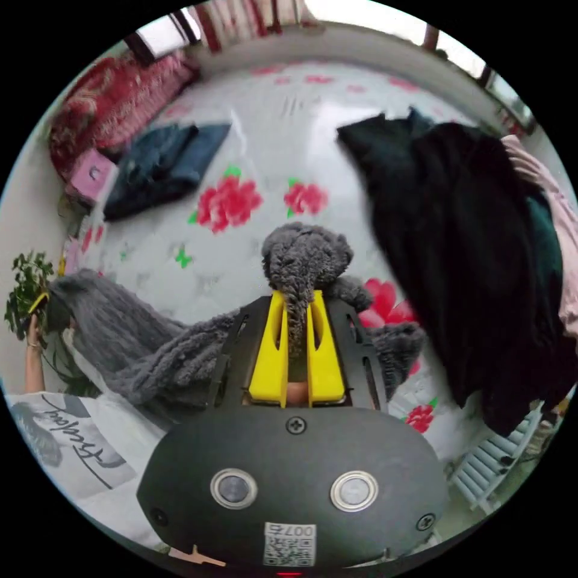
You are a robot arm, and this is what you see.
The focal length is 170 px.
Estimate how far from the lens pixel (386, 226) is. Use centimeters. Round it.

31 centimeters or so.

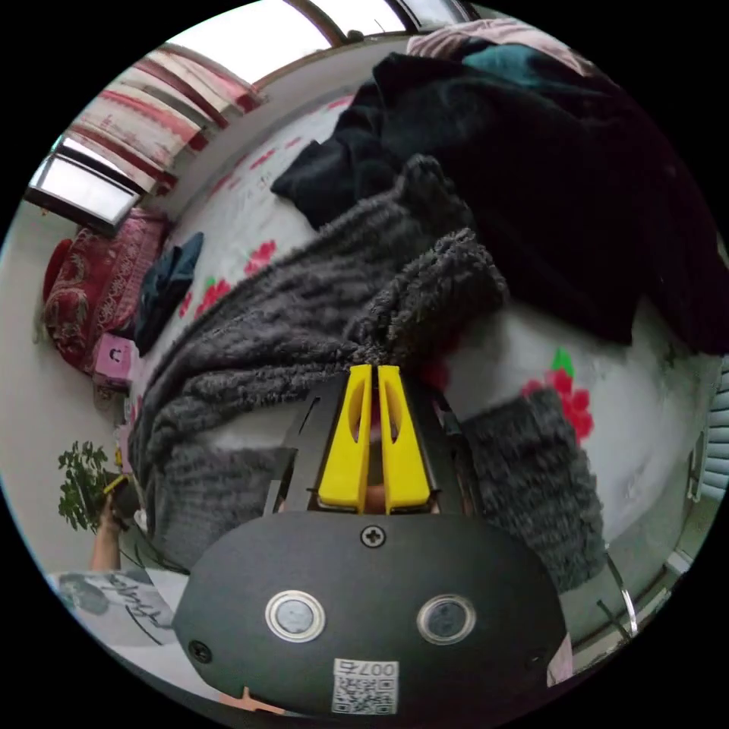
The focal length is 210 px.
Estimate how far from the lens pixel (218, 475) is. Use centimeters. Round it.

28 centimeters or so.

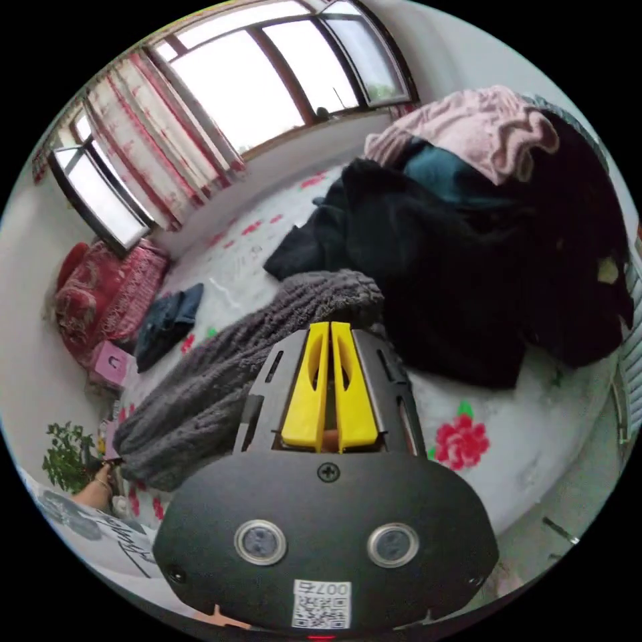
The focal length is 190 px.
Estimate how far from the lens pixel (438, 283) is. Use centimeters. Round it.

27 centimeters or so.

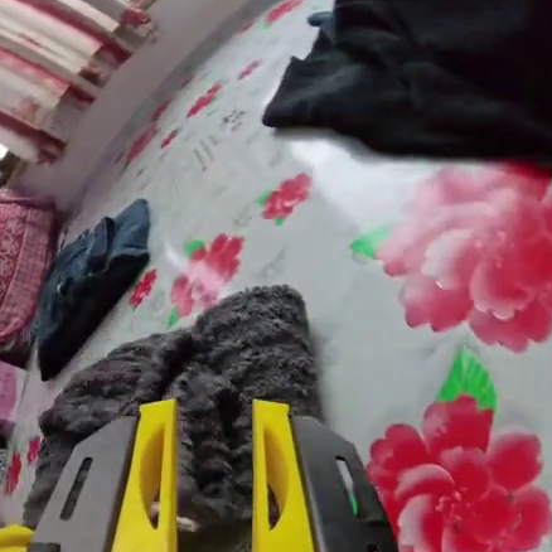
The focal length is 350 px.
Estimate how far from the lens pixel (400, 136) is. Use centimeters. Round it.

49 centimeters or so.

